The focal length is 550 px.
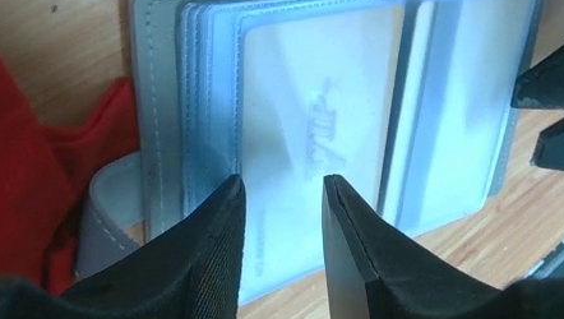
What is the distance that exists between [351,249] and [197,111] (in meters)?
0.062

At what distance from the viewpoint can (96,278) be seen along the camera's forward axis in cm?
8.0

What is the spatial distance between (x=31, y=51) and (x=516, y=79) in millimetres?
171

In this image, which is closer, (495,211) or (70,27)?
(70,27)

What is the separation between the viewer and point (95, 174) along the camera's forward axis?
12.8 cm

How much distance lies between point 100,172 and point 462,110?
128mm

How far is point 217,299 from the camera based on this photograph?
0.099 meters

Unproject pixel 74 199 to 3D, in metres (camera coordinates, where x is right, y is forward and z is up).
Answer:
(-0.046, 0.123, -0.009)

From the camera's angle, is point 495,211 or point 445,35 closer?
point 445,35

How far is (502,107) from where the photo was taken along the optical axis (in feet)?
0.692

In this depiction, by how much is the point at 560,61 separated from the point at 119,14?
0.159 meters

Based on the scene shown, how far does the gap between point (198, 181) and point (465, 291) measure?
8.8 centimetres

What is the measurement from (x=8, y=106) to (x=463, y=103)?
0.150m

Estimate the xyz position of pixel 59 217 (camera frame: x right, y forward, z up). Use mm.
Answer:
(-49, 121, -12)

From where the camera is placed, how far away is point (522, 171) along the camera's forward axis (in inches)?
10.40

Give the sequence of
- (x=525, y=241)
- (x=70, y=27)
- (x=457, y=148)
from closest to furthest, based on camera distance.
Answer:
(x=70, y=27)
(x=457, y=148)
(x=525, y=241)

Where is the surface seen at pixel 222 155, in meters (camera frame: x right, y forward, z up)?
(-0.016, 0.147, 0.001)

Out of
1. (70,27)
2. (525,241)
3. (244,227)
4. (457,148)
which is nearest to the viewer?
(70,27)

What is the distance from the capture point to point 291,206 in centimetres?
16.9

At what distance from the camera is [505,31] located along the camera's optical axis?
0.192 metres

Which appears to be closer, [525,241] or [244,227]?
[244,227]

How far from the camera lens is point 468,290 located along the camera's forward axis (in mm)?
74

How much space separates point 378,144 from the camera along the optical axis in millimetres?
178
